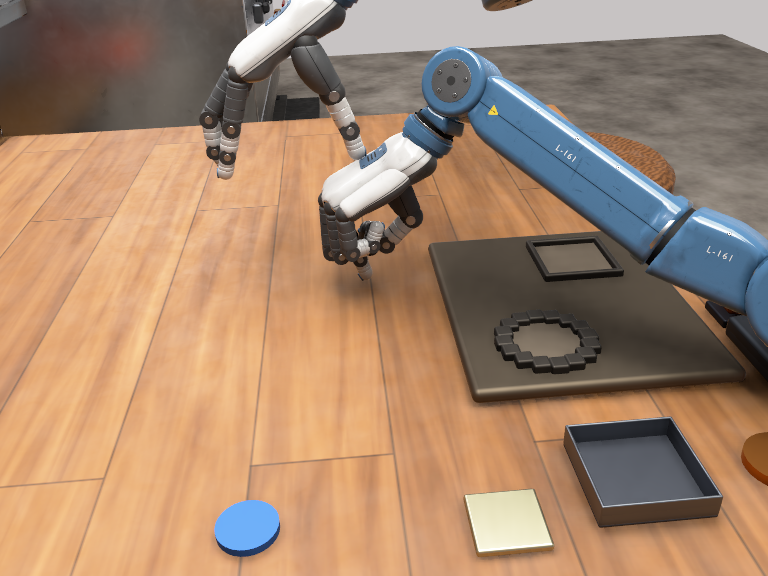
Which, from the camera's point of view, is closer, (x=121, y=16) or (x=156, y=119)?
(x=121, y=16)

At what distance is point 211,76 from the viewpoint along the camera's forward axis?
2.906 metres

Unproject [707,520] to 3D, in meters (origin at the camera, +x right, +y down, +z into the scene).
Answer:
(0.280, 0.201, 0.629)

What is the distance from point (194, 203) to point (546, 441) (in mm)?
797

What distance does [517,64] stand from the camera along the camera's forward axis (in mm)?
5244

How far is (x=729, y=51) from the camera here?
5352 millimetres

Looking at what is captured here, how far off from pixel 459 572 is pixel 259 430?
262 mm

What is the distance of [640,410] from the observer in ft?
2.483

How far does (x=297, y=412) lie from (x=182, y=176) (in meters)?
0.762

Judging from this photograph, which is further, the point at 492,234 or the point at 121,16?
the point at 121,16

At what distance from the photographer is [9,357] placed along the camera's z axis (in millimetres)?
883

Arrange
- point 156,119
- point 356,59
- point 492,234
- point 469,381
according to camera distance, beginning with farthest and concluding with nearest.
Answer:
point 356,59 > point 156,119 > point 492,234 > point 469,381

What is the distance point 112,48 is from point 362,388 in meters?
2.492

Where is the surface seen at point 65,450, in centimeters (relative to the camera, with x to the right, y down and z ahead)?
(-32.2, 16.4, 73.6)

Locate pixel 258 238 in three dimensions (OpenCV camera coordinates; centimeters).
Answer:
(-19.7, -7.8, 114.3)

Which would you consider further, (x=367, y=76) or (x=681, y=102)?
(x=367, y=76)

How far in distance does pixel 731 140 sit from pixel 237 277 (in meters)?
3.410

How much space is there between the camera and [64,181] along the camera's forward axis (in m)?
1.387

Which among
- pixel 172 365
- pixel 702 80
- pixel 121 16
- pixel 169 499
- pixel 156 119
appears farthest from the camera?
pixel 702 80

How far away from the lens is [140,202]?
128.5 cm

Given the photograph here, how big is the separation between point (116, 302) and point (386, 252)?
1.222ft

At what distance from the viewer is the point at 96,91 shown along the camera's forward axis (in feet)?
9.508

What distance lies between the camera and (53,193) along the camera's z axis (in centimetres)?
133.7
